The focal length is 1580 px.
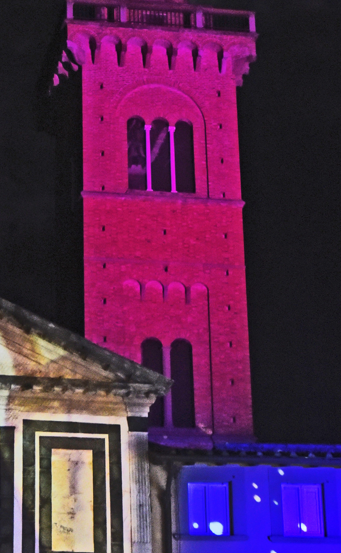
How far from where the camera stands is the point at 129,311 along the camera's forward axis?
141 feet

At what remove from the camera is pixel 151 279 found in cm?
4323

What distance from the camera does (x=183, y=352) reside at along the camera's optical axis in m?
43.0

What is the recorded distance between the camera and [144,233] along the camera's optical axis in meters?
43.7

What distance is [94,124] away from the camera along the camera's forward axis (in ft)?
147

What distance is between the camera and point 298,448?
30375 mm

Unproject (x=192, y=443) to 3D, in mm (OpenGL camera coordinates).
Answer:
(576, -4335, -41076)

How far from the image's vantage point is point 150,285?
1704 inches

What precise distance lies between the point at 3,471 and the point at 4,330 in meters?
2.55

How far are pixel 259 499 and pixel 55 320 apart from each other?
57.7ft

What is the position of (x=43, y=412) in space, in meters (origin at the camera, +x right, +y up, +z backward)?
(-2.30, -2.47, -28.72)

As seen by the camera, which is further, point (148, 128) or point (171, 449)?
point (148, 128)

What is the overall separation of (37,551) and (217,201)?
18.3m

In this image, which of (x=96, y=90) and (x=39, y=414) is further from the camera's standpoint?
(x=96, y=90)

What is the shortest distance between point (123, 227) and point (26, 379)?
15.4 m

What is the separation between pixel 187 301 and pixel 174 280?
2.27 ft

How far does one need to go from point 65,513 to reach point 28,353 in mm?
2972

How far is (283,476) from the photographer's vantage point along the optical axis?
30034 millimetres

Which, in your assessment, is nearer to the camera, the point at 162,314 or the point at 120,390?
the point at 120,390

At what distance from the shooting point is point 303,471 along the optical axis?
30.1 m

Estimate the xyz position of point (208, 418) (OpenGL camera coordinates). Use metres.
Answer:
(1.00, -3.78, -42.14)
